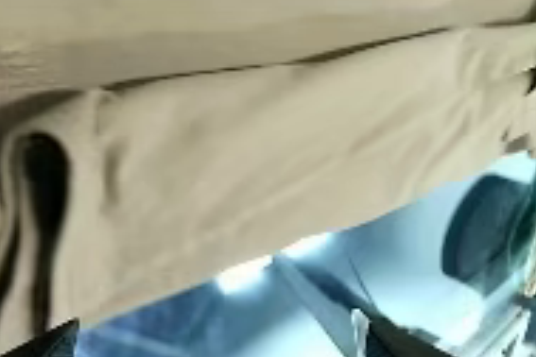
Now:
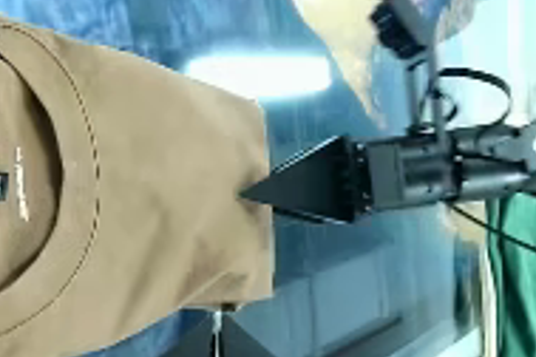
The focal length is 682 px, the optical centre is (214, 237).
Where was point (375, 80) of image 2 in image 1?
out of view
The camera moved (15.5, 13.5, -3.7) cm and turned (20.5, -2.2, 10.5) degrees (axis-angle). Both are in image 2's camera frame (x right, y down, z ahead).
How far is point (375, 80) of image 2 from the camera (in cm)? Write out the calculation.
Same point in image 1: out of view, so can't triangulate
Estimated depth ~ 68.3 cm
